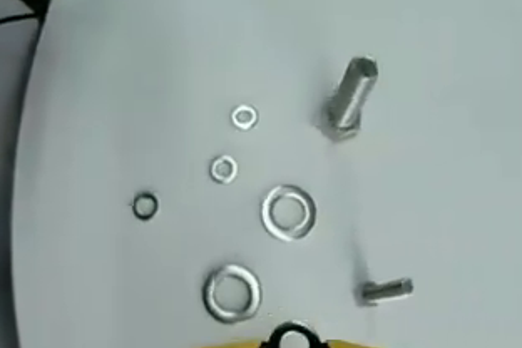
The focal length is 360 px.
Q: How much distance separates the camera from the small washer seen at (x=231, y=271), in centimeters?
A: roughly 21.1 centimeters
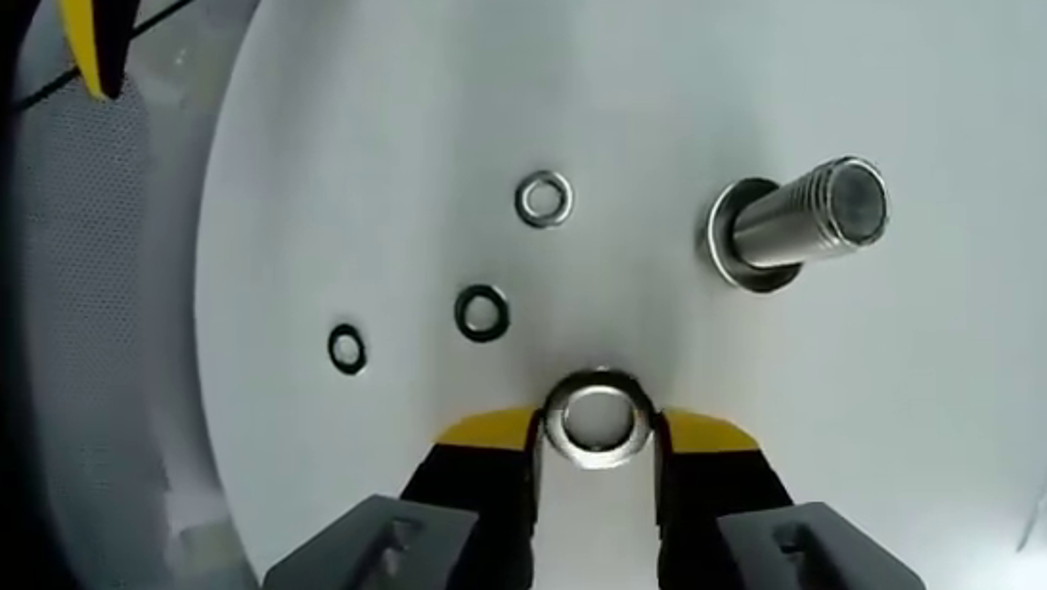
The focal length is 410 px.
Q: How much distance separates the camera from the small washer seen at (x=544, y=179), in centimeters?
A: roughly 13.3 centimeters
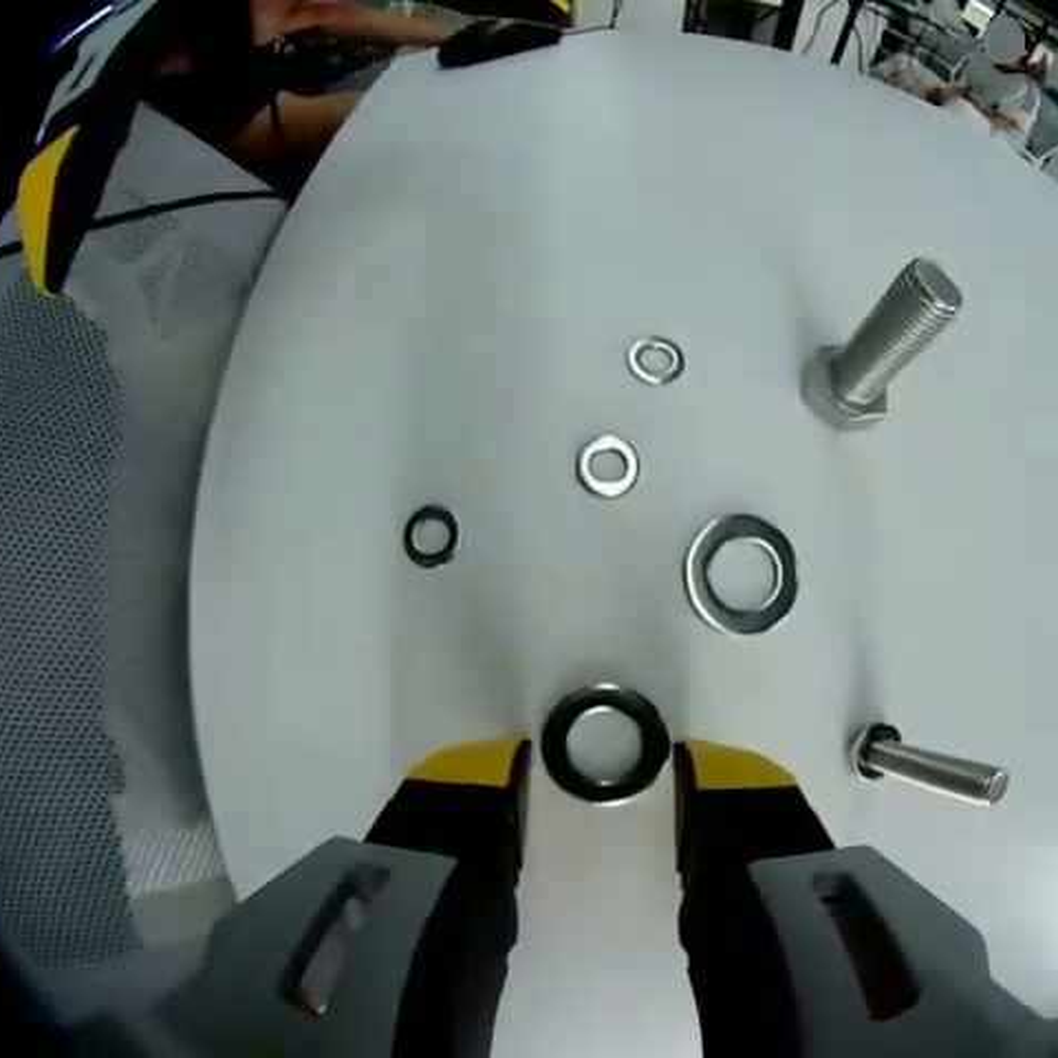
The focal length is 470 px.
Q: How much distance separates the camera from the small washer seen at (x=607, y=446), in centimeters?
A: roughly 14.0 centimeters
